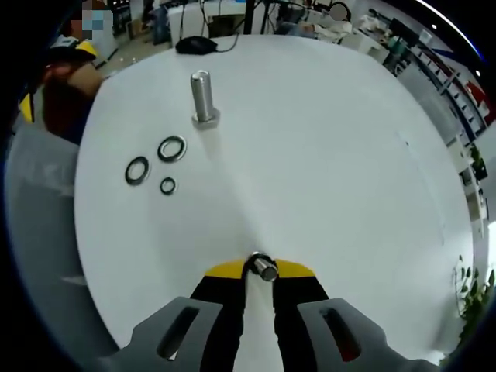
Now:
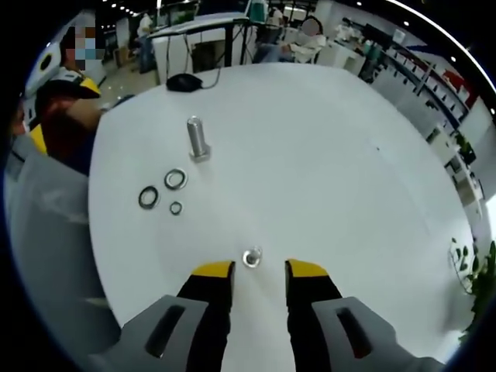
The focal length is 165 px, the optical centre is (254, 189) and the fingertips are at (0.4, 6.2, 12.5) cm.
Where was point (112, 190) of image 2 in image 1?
[100, 161]
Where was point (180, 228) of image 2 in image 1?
[172, 210]
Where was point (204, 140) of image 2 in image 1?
[211, 102]
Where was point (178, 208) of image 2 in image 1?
[171, 186]
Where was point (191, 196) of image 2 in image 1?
[189, 170]
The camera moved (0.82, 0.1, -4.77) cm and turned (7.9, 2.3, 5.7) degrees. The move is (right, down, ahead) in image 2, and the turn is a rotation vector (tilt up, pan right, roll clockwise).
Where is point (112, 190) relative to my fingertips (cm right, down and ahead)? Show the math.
Match in image 1: (100, 161)
Lens distortion: too large to triangulate
Estimated depth ≈ 19.5 cm
Right of the camera ≈ -23.1 cm
Down from the camera ≈ 0.2 cm
From the fingertips = (right, down, depth) - fingertips = (-23.1, 0.2, 19.5) - (0.4, 6.2, 12.5) = (-23.5, -6.0, 7.0) cm
Would closing now pinch that exact spot? no
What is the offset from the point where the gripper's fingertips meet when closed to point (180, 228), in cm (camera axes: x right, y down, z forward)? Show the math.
Match in image 1: (172, 210)
Lens distortion: small
Without the rotation = (172, 210) rotated by (-7.9, -2.3, -5.7) degrees = (165, 243)
Disparity in x = 165 - 180 = -15 px
Pixels from centre = 165 - 254 = -89 px
Depth = (focal length · move right - pixels from centre · move ahead) / disparity = (165 · 0.82 - (-89) · (-4.77)) / (-15) = (135.3 - 424.53) / (-15) = -289.23 / (-15) = 19.3 cm
Right of the camera ≈ -9.4 cm
Down from the camera ≈ 5.1 cm
From the fingertips = (right, down, depth) - fingertips = (-9.4, 5.1, 19.3) - (0.4, 6.2, 12.5) = (-9.8, -1.1, 6.8) cm
Would closing now pinch that exact spot? no
